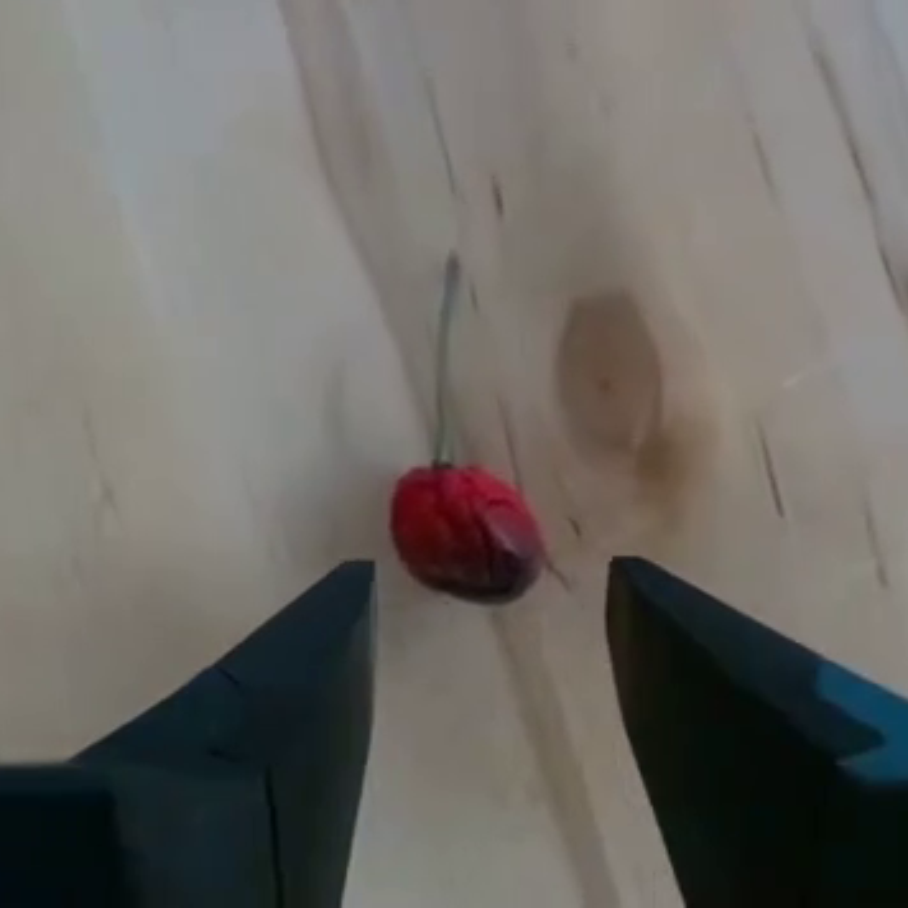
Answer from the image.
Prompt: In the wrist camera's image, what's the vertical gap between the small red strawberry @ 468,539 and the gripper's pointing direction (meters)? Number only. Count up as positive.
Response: +0.004

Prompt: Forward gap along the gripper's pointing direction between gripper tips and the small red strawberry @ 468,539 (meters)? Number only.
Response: 0.009

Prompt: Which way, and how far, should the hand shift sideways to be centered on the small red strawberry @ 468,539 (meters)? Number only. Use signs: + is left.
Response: +0.004

